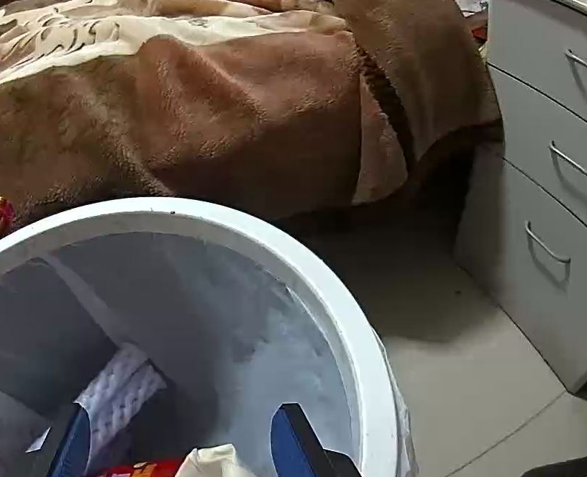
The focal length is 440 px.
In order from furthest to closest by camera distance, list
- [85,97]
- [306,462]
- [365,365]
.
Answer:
[85,97] → [365,365] → [306,462]

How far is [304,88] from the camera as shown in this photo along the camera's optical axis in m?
0.538

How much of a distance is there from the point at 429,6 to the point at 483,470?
25.22 inches

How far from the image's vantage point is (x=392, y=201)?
24.37 inches

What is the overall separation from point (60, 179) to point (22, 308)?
289 mm

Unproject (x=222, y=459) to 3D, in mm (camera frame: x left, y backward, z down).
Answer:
(27, -170, 93)

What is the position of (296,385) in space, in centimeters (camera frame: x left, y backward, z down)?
(-0.3, -18.4, 6.3)

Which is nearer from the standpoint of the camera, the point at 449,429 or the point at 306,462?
the point at 306,462

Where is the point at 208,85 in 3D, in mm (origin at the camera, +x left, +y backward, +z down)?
(93, -510, -186)

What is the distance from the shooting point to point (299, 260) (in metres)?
0.175

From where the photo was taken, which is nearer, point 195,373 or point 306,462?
point 306,462

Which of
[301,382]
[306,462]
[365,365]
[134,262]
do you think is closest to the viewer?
[306,462]

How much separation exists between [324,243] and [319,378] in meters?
0.720

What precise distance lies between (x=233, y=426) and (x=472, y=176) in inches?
24.85

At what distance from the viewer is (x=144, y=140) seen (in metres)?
0.486

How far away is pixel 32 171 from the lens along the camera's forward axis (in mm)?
446

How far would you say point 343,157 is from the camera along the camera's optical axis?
576mm

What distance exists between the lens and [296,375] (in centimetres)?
18.5

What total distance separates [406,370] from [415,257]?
0.815 feet

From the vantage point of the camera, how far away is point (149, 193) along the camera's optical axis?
18.99 inches

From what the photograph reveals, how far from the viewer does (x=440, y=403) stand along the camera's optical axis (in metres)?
0.635

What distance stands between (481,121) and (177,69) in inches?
16.99

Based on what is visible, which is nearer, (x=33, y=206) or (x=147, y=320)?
(x=147, y=320)
